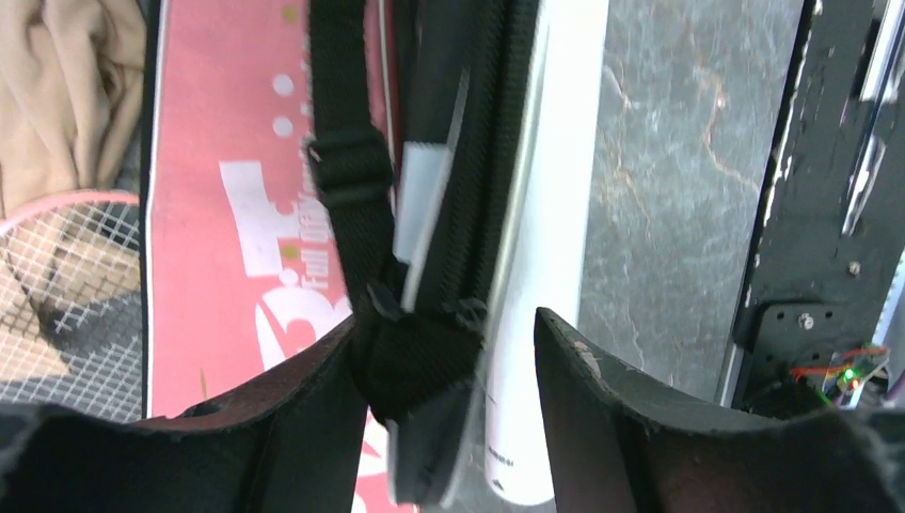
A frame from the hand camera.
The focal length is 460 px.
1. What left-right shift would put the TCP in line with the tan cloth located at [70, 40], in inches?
left 8.4 inches
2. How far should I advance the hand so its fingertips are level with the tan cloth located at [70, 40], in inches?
6.9 inches
